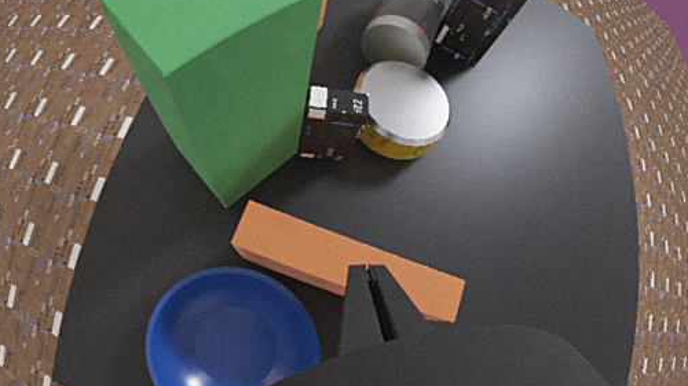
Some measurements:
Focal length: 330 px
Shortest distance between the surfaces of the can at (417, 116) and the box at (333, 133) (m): 0.009m
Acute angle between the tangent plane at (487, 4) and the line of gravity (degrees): 0 deg
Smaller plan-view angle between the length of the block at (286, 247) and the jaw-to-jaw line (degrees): 19 deg
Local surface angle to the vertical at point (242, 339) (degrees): 90 deg
